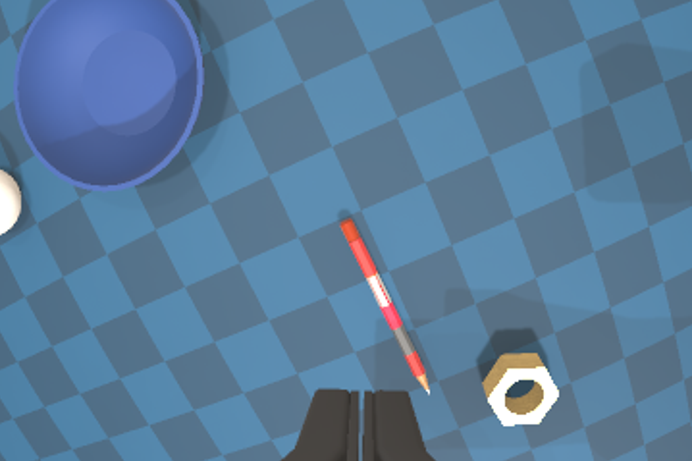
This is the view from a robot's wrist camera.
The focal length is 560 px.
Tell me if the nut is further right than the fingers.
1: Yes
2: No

1

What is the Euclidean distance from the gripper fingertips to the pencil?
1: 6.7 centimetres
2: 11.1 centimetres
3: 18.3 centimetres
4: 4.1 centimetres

3

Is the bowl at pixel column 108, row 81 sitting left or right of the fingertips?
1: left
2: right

1

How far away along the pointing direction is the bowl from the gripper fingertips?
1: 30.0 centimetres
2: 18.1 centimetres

2

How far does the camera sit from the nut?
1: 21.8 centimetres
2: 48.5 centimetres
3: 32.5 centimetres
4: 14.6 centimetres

3

